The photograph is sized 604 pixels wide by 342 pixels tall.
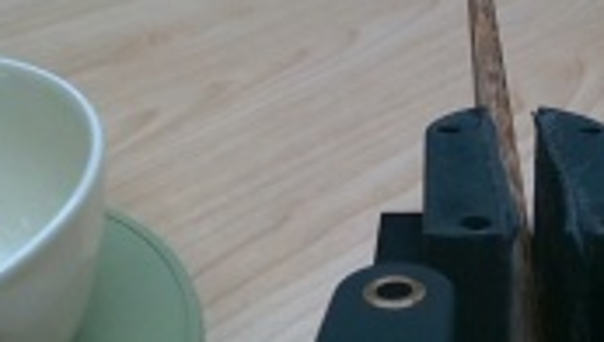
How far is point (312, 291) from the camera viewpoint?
25.2 centimetres

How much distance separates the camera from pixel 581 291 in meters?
0.075

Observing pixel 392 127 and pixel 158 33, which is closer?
pixel 392 127

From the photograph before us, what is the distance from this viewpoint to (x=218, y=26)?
1.336 feet

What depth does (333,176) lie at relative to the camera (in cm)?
29.9

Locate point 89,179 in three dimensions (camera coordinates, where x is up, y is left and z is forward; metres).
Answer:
(-0.002, 0.048, 0.187)

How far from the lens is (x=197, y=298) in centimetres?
24.6

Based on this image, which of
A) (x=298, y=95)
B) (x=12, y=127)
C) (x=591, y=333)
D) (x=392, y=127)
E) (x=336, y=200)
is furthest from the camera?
(x=298, y=95)

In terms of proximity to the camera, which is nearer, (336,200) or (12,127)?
(12,127)

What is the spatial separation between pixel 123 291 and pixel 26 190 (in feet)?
0.138

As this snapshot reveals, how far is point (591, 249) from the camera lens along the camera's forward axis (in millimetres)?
73

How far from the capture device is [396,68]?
1.205 feet

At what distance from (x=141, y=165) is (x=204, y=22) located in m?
0.126

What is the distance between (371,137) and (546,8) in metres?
0.169

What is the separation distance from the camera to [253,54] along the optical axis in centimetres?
38.1

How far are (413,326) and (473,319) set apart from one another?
0.014m

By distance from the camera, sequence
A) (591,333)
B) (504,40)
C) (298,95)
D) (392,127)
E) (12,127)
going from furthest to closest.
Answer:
1. (504,40)
2. (298,95)
3. (392,127)
4. (12,127)
5. (591,333)

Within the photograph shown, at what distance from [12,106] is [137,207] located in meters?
0.068

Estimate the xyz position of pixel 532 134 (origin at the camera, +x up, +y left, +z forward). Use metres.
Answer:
(0.016, -0.100, 0.317)

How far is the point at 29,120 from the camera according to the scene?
0.765 feet

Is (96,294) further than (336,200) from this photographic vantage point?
No

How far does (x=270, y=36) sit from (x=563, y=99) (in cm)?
15.3

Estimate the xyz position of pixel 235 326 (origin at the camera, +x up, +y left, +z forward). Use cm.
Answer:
(-4.7, 1.9, 24.2)
